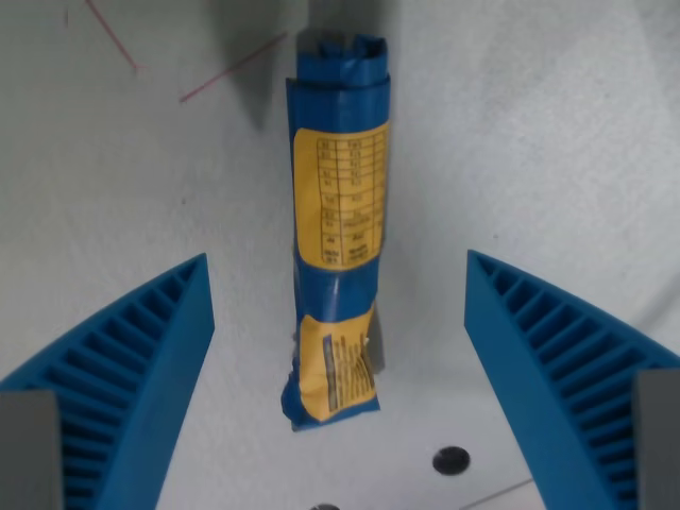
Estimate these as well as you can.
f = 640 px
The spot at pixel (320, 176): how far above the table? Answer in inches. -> 1.3in
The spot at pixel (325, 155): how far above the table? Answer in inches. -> 1.3in
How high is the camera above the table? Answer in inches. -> 9.3in
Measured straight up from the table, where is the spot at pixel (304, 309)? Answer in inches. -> 1.0in
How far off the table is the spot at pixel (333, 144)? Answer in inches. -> 1.4in
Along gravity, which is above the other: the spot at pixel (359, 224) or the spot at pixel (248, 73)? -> the spot at pixel (359, 224)
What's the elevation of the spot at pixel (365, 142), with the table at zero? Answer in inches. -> 1.4in
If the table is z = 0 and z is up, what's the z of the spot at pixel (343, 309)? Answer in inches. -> 1.3in
